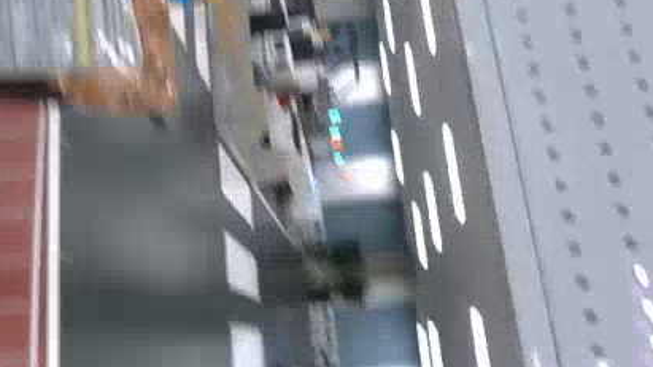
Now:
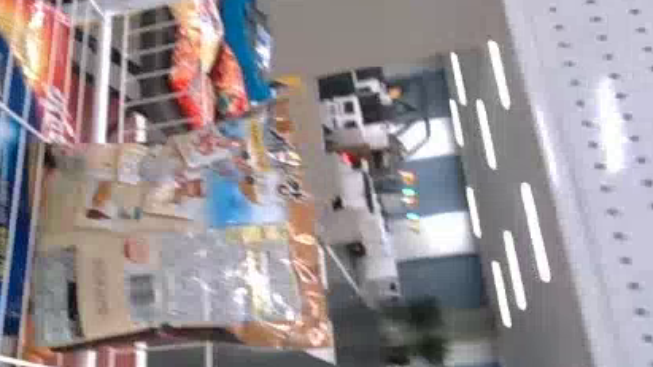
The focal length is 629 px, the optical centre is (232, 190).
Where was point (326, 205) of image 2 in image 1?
[254, 141]
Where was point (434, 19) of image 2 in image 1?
out of view
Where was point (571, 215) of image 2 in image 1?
out of view
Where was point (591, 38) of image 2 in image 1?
out of view
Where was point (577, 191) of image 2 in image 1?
out of view
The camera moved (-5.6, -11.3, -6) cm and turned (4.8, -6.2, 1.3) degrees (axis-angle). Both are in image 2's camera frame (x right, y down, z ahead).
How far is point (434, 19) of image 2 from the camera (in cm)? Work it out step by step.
In image 1: out of view, so can't triangulate
Depth by eye ≈ 220.8 cm
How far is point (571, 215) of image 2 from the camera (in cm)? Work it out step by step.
In image 1: out of view, so can't triangulate
Depth by eye ≈ 40.2 cm
